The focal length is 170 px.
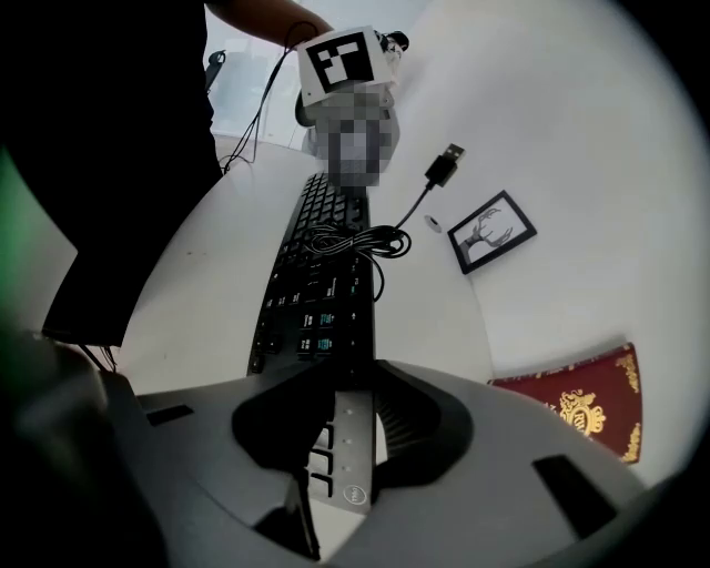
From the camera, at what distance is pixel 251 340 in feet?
0.50

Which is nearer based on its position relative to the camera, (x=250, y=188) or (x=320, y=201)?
(x=320, y=201)

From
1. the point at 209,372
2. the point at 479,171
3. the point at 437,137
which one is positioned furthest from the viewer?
the point at 437,137

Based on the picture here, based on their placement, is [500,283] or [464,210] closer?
[500,283]

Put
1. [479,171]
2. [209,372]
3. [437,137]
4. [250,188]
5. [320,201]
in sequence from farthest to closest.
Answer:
[437,137], [479,171], [250,188], [320,201], [209,372]

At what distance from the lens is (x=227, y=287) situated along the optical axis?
0.17 meters

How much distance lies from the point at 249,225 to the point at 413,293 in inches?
11.09

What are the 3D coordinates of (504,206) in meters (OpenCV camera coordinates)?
(0.372, -0.188, 0.318)

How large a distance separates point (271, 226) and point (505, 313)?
0.48m

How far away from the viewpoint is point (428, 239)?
399 mm

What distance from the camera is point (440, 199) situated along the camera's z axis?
55.1cm

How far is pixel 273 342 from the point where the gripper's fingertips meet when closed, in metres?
0.07

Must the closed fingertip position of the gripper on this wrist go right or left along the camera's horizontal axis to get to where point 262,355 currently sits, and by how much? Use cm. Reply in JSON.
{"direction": "left", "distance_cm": 7.5}

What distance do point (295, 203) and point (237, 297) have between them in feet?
0.62

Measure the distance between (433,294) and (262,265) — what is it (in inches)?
11.42

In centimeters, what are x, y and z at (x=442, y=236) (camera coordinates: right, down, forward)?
(24.8, -12.9, 44.3)

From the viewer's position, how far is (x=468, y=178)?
437mm

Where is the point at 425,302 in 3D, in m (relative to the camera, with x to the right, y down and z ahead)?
(0.124, 0.037, 0.284)

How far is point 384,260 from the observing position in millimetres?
290

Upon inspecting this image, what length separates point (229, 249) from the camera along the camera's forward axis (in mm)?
185

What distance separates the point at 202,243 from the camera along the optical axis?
17.1cm

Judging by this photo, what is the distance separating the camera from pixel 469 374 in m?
0.25

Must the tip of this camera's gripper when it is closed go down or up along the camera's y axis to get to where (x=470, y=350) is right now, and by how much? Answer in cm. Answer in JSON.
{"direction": "down", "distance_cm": 8.2}

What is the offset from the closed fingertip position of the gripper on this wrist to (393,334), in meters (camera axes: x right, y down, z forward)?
(0.060, 0.021, 0.120)

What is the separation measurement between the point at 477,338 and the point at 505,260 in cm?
19.5

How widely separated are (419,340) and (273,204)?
1.051 feet
